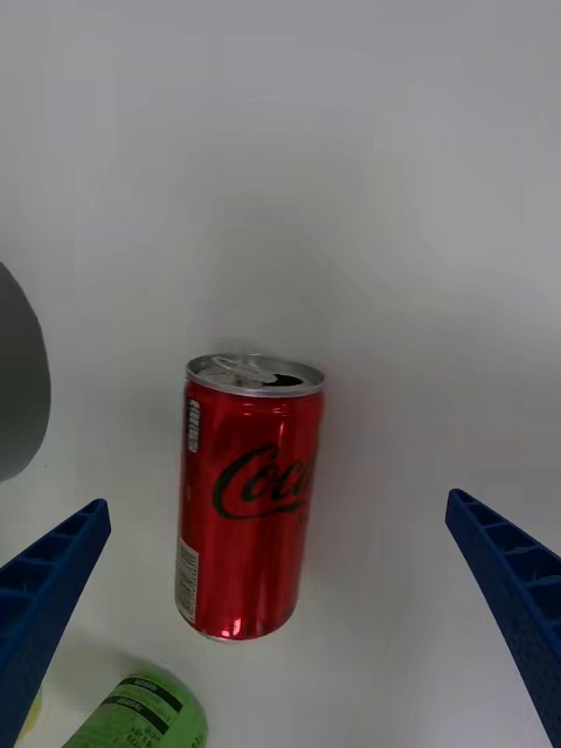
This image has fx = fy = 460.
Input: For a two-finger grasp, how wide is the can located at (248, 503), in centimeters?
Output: Maybe 4.9 cm.
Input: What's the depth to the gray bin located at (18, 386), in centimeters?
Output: The depth is 23.9 cm.
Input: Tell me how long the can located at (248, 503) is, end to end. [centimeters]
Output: close to 11.2 cm
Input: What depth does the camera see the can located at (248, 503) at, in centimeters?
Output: The can located at (248, 503) sits about 15.7 cm away.
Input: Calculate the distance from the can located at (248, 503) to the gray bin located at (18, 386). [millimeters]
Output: Just about 156 mm.
